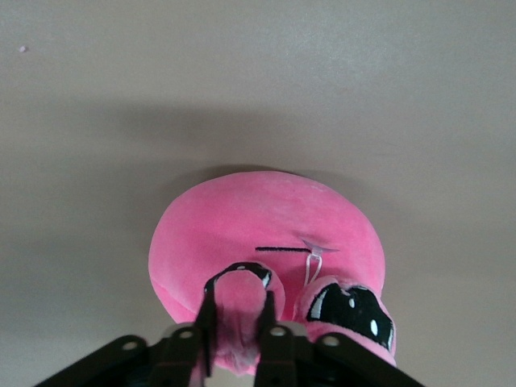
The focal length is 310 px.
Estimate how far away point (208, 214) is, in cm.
24.6
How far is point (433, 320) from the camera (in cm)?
35.2
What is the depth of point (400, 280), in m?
0.337
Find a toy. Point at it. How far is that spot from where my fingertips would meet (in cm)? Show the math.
Where the fingertips would meet: at (239, 308), depth ≈ 16.4 cm
Toy: at (246, 234), depth ≈ 23.6 cm
Forward = object depth - fingertip depth = 23.6 - 16.4 = 7.2 cm
Right of the fingertips ≈ 0.1 cm
Down from the fingertips ≈ -3.0 cm
Distance = sqrt(forward^2 + right^2 + down^2) = sqrt(7.2^2 + 0.1^2 + (-3.0)^2) = 7.8 cm
